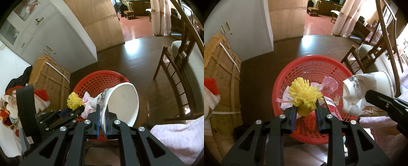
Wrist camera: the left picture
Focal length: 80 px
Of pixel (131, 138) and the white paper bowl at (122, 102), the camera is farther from the white paper bowl at (122, 102).
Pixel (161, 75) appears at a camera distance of 68 cm.
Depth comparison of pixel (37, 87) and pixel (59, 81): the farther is pixel (59, 81).
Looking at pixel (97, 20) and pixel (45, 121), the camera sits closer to pixel (45, 121).
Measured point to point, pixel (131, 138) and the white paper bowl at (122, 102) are 10 cm apart.
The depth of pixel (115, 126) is 7 cm.
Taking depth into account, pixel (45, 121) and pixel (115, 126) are 14 cm apart.
